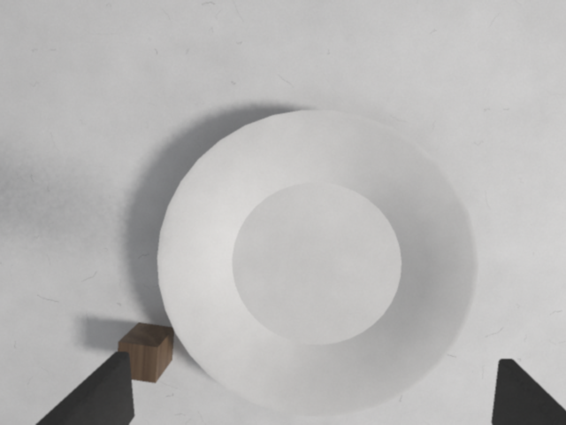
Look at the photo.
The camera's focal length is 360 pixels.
Out of the spot at (393,153) and the cube at (148,351), which one is the farther away? Answer: The cube at (148,351)
I need to know which is nearer the camera, the spot at (348,77) or the spot at (16,157). Answer: The spot at (348,77)
At what distance from the camera does the spot at (131,164) appear? (Unit: inches) Answer: 8.8in
